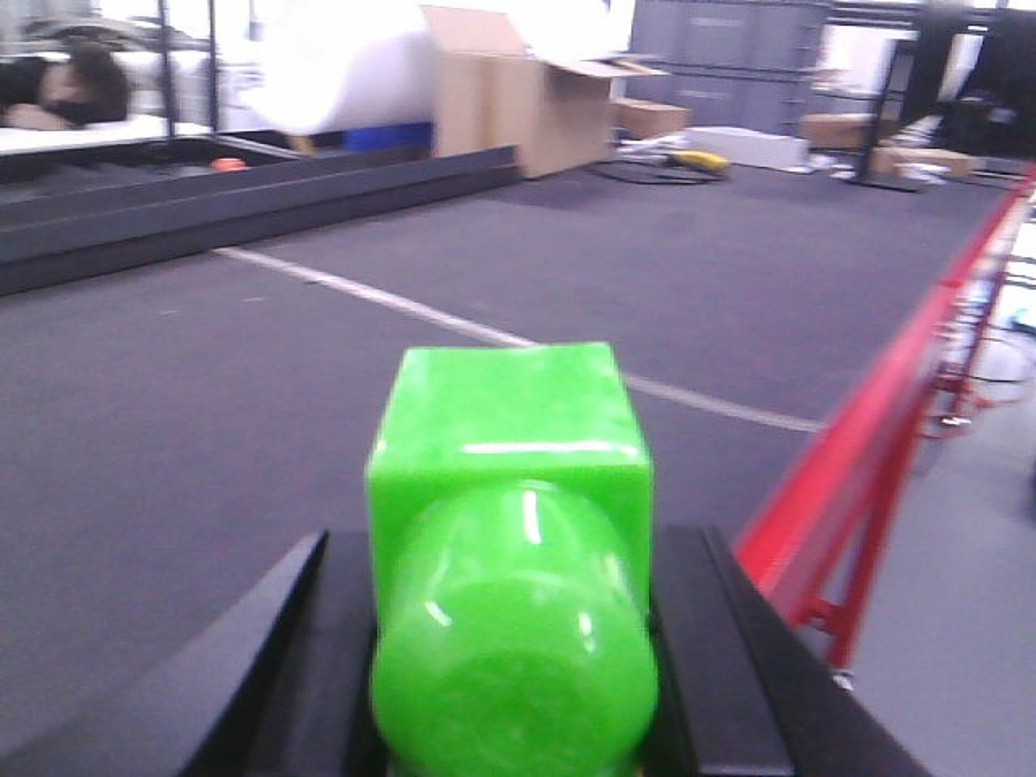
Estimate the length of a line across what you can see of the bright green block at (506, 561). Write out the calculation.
Real size ≈ 3.3 cm
Opposite edges: (374, 565), (648, 558)
Apparent size = √((648 - 374)² + (565 - 558)²) = 274 px
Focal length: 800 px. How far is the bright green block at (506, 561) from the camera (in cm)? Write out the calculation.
Distance from the camera = focal length × real size / apparent size = 800 × 3.3 / 274 = 9.6 cm
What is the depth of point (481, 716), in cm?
8.2
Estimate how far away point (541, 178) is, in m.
1.809
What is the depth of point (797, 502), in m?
0.640
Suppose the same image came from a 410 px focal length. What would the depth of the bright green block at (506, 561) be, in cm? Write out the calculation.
Distance from the camera = focal length × real size / apparent size = 410 × 3.3 / 274 = 4.9 cm
